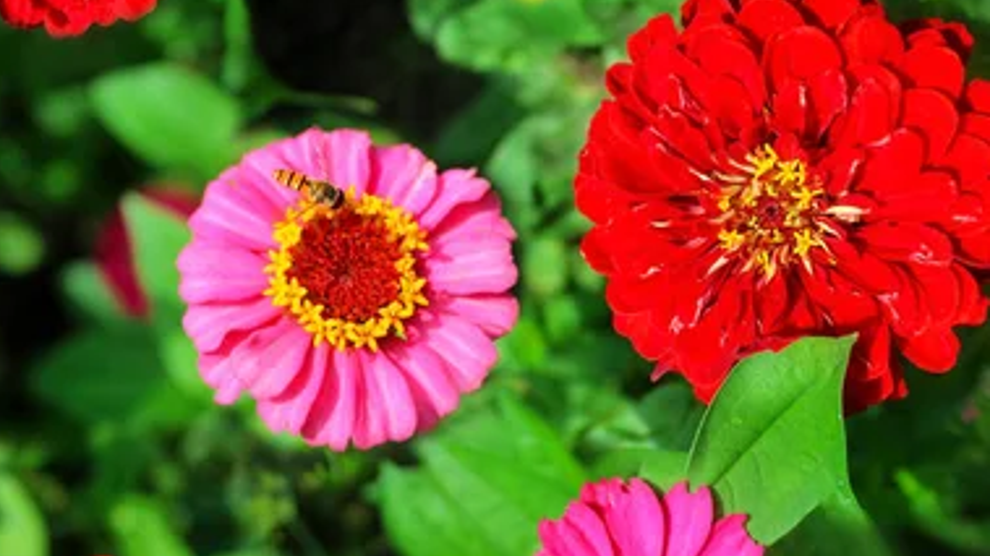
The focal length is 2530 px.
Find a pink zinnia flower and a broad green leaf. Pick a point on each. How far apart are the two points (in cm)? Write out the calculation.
Pink zinnia flower: at (348, 288), depth: about 41.4 cm
Broad green leaf: at (777, 437), depth: about 38.9 cm
Difference across the image: about 7.0 cm
Depth difference = 41.4 - 38.9 = 2.5 cm
Distance = sqrt(difference across the image^2 + depth difference^2) = sqrt(7.0^2 + 2.5^2) = 7.4 cm
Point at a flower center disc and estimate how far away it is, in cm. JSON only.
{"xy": [348, 270], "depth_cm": 41.4}
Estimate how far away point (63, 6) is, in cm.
41.4
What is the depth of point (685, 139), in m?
0.394
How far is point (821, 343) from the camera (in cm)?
38.5
